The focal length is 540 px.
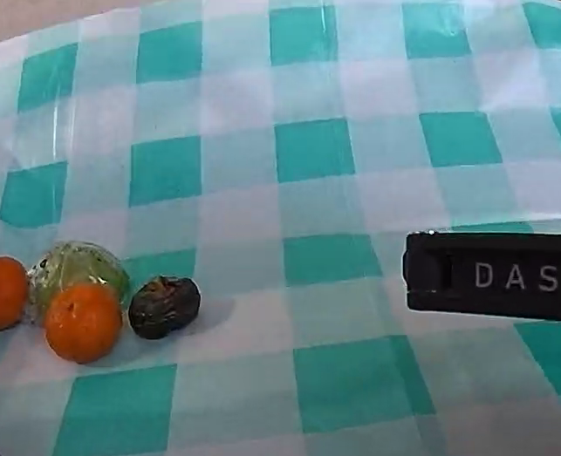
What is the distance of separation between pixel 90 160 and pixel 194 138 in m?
0.088

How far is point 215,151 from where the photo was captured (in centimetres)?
42.0

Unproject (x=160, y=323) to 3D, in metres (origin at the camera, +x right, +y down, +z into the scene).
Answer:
(-0.063, 0.047, 0.273)

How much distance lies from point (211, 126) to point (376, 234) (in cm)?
16.4

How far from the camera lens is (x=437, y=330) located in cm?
26.0

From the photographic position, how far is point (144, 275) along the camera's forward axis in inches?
13.53

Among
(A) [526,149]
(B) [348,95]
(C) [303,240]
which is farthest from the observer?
(B) [348,95]

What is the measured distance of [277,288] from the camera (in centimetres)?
31.1

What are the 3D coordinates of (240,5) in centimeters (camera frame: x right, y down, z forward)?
(-4.5, -19.9, 45.4)

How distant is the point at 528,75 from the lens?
423 mm

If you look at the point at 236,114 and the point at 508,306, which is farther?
the point at 236,114

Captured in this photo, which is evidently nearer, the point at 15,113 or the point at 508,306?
the point at 508,306

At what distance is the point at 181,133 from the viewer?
1.405ft

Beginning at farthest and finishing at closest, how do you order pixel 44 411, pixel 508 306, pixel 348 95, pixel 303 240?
1. pixel 348 95
2. pixel 303 240
3. pixel 44 411
4. pixel 508 306

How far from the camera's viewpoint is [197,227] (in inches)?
15.01

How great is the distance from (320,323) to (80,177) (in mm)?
253

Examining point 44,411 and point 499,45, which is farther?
point 499,45

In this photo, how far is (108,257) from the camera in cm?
31.8

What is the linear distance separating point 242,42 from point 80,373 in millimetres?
304

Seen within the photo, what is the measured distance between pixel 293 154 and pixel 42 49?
26.9cm

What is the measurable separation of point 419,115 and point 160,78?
0.217m

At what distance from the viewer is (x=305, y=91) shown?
1.435 ft

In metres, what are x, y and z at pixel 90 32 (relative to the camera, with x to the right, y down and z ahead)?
(-0.181, -0.186, 0.455)
